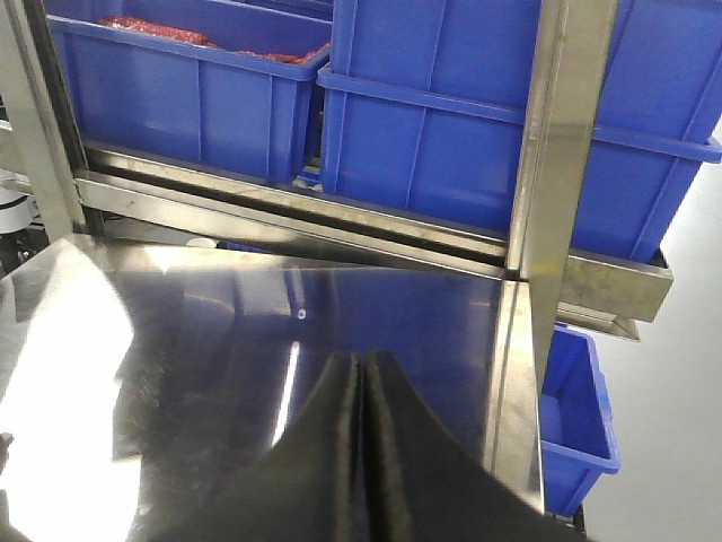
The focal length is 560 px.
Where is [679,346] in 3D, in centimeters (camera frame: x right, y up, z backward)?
(103.0, -30.1, -180.8)

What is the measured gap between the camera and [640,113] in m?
0.62

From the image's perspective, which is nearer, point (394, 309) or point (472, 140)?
point (394, 309)

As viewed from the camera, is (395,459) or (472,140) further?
(472,140)

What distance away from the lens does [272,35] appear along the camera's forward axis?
98.1cm

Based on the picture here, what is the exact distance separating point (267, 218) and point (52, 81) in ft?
1.01

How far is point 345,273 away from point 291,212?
0.13 m

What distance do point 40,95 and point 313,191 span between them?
1.149 feet

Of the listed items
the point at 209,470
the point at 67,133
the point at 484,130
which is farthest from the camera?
the point at 67,133

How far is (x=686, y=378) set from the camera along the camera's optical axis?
166.3 centimetres

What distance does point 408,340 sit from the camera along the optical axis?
55.9cm

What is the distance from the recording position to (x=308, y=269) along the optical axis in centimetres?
67.8

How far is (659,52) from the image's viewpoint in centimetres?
58.5

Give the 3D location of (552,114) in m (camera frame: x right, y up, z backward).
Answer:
(0.188, 0.135, -0.547)

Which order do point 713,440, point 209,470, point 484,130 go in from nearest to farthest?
1. point 209,470
2. point 484,130
3. point 713,440

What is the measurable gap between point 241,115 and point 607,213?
0.48 meters

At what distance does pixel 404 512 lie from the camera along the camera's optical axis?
0.208 feet

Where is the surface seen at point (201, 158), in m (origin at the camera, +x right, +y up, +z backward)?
(-0.223, 0.133, -0.787)

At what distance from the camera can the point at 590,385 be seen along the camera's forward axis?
3.760 ft

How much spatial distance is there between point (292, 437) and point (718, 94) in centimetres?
66.1

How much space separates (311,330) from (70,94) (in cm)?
45.3

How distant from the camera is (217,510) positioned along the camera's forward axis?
64 mm

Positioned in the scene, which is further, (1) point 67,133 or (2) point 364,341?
(1) point 67,133
